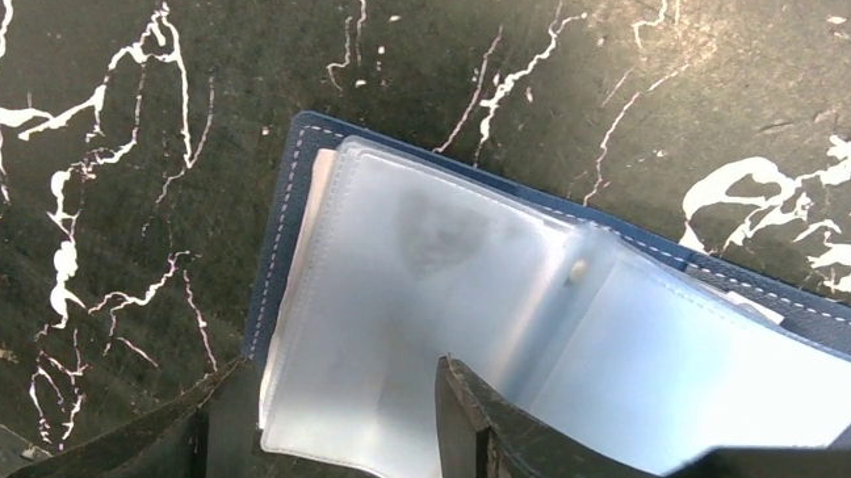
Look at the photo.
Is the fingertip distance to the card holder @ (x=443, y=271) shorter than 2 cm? No
